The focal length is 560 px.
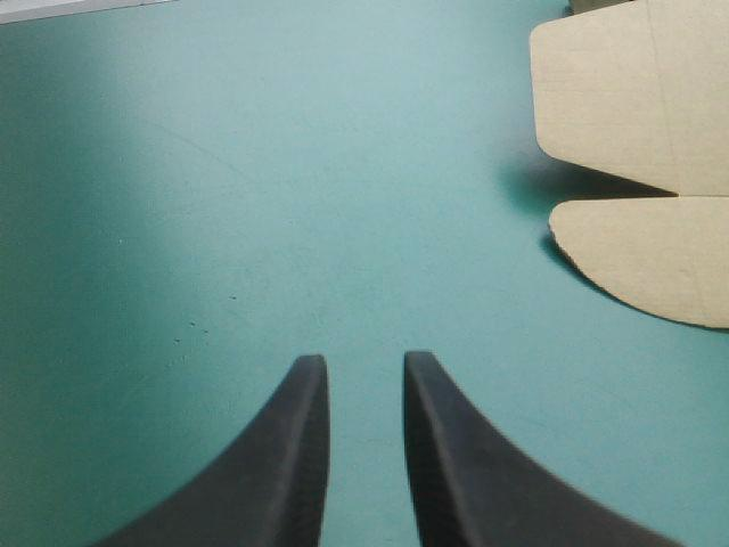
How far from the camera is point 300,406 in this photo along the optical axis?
9.3 cm

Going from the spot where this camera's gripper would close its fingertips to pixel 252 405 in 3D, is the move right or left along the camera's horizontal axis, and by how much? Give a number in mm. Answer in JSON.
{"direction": "left", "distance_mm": 62}

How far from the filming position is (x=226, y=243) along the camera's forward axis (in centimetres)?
39.7

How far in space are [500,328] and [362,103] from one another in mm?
256

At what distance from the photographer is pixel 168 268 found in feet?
1.246

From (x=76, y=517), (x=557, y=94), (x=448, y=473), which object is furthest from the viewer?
(x=557, y=94)

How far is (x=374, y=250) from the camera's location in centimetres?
39.6

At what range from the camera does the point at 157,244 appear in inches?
15.46

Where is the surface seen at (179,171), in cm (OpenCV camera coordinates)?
(-14.1, -5.8, 44.3)

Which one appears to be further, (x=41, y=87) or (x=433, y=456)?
(x=41, y=87)

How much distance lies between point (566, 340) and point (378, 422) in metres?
0.131

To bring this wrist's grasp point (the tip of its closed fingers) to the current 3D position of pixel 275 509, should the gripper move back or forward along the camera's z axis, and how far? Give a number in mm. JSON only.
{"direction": "back", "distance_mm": 55}

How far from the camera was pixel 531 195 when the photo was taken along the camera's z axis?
1.441 feet

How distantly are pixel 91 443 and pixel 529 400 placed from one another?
23.9cm

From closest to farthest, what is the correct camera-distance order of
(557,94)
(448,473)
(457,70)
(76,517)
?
(448,473), (76,517), (557,94), (457,70)

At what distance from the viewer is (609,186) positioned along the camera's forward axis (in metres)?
0.449

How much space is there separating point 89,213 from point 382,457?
10.62 inches

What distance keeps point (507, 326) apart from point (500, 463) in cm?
29.2

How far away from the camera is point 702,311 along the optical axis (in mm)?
361

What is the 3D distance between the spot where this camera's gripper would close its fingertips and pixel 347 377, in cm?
21.5

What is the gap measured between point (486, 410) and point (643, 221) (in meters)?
0.170

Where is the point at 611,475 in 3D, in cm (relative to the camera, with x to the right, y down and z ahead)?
(13.1, 12.0, 29.7)

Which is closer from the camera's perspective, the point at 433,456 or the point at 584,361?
the point at 433,456

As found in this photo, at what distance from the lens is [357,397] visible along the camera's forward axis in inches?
12.65

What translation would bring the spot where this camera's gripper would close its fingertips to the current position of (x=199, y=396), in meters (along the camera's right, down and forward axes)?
(-0.092, 0.054, 0.200)

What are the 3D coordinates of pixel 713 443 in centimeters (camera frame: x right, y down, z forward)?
(19.3, 10.9, 31.1)

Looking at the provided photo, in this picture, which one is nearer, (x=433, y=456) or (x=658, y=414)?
(x=433, y=456)
